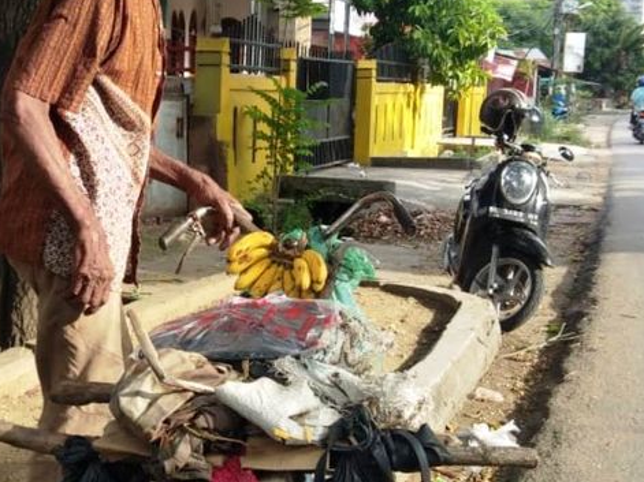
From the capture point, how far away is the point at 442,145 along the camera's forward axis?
2193cm

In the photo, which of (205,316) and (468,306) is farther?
(468,306)

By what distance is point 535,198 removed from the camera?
6082 mm

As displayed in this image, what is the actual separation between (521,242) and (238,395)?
4.24 m

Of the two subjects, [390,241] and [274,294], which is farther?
[390,241]

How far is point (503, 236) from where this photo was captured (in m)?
6.05

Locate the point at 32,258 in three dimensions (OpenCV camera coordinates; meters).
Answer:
(-0.71, 0.04, 2.45)

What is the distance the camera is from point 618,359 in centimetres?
557

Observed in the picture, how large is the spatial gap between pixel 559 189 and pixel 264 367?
42.2ft

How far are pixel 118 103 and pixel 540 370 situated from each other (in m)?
3.82

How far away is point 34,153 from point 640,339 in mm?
4678

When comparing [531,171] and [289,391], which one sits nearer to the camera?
[289,391]

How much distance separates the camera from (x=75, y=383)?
91.0 inches

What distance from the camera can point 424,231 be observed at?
1030 cm

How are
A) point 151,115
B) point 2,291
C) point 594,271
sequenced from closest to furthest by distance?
point 151,115
point 2,291
point 594,271

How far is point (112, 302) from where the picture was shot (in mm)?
2634

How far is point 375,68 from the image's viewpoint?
1640 centimetres

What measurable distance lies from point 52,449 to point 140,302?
323cm

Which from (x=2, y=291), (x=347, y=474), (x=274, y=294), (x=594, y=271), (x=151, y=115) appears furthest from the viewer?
(x=594, y=271)

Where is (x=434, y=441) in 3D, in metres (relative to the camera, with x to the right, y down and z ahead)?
(0.23, 0.41, 2.04)

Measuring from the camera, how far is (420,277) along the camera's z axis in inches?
296

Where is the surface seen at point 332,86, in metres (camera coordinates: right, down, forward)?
(0.17, -2.37, 15.17)

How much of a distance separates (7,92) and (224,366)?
2.61 ft
